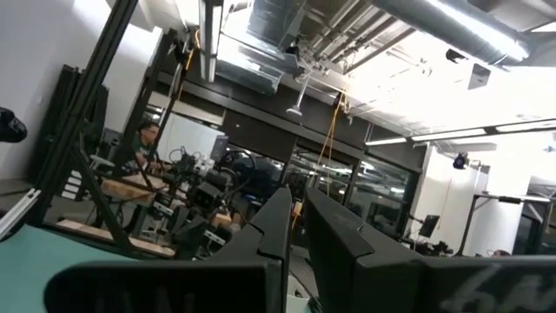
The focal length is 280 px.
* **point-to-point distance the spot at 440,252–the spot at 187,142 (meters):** 3.77
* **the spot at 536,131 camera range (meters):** 2.46
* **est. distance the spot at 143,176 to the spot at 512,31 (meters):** 2.90
